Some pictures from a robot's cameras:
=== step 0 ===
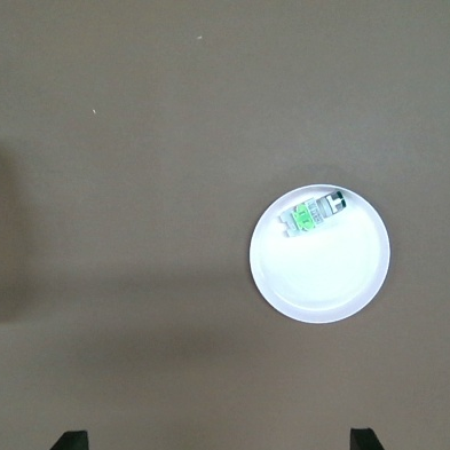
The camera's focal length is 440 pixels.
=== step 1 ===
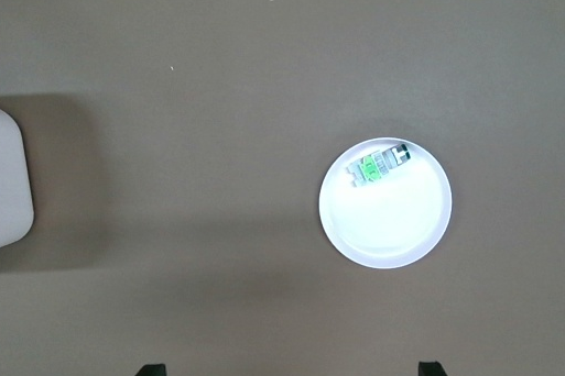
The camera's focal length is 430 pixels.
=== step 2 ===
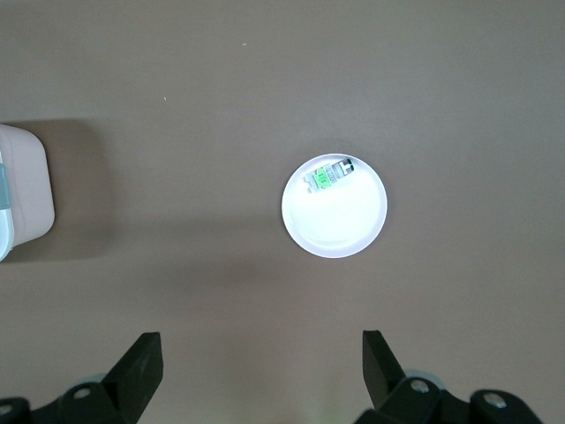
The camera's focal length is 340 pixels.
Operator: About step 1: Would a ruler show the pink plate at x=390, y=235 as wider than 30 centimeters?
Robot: nope
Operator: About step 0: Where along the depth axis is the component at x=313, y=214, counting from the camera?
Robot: The depth is 56.4 centimeters.
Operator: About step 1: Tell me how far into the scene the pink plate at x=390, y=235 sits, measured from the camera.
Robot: The depth is 61.3 centimeters.
